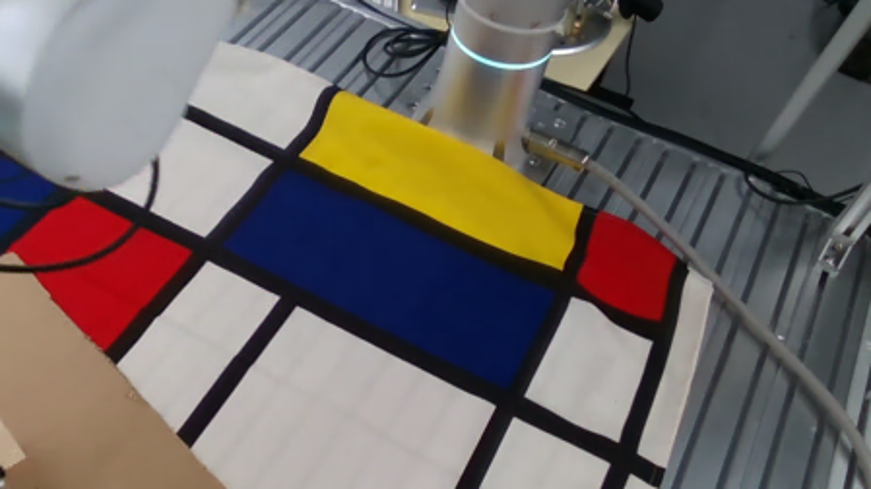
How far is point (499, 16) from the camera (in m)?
0.973
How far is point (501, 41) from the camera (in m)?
0.994
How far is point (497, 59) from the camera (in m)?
1.013
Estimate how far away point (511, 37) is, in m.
0.988
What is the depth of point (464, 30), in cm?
102.0
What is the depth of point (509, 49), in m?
1.000
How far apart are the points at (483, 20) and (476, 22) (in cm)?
1.2
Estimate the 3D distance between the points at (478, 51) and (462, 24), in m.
0.037
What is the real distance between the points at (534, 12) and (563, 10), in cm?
4.3
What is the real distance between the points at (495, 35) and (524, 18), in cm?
3.9
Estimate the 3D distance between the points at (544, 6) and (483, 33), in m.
0.073
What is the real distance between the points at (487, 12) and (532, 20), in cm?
5.0
